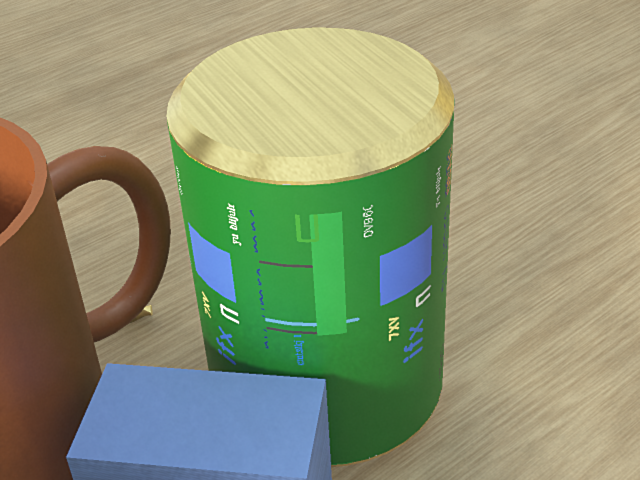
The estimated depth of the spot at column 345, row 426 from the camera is 10.9 inches.
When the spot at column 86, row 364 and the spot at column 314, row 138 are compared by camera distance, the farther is the spot at column 86, row 364.
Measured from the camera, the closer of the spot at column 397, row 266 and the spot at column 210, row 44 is the spot at column 397, row 266.
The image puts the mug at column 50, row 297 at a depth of 9.8 inches.
